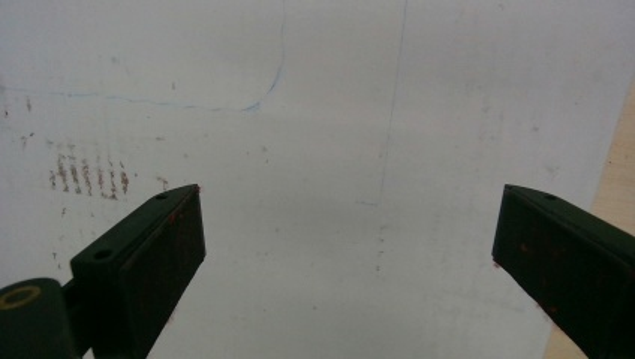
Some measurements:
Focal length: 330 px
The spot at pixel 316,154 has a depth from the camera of 21.1 centimeters.
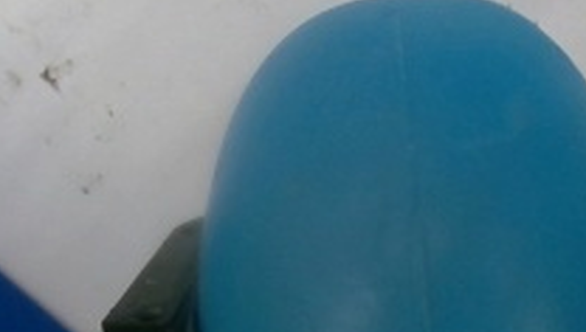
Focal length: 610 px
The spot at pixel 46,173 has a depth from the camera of 23.0 centimeters.
